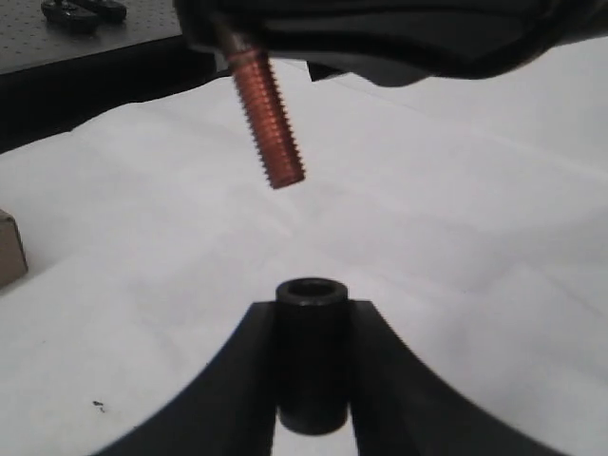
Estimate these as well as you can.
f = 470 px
The distance of the spot at (552, 391) from the black cylindrical sleeve at (311, 358) is about 28.2 centimeters.
Measured in 3D, the distance from the spot at (83, 44) to the spot at (532, 251) is 57.5 centimeters.
Taking depth into account, the spot at (245, 247) and the spot at (553, 218) are 32.9 centimeters apart.
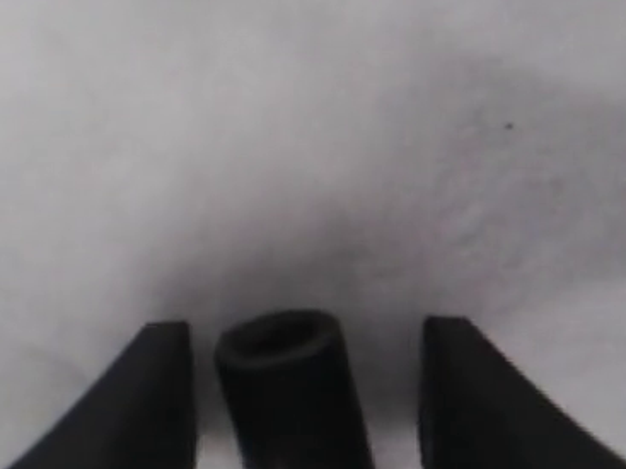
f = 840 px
The distance of the spot at (376, 338) from the black sleeve at (302, 454) is about 2.4 centimeters.
Measured in 3D, the distance from the spot at (471, 185) to the spot at (439, 283) is 1.5 centimeters.
Taking depth into account, the spot at (360, 348) and the spot at (410, 227) are 2.0 centimeters apart.
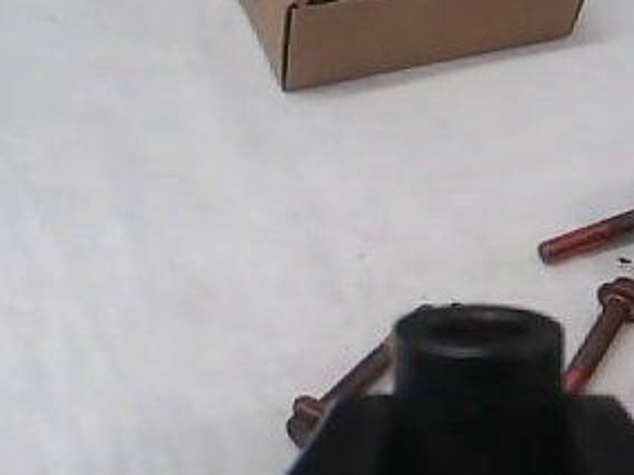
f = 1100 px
The distance of the spot at (114, 255) from the sleeve at (476, 360) is about 33.2 centimeters.
Measured in 3D, the distance from the spot at (304, 429) to the spot at (411, 23) is 19.2 centimeters.
Taking depth into account, the spot at (1, 190) and the spot at (257, 268) are 10.2 centimeters apart.
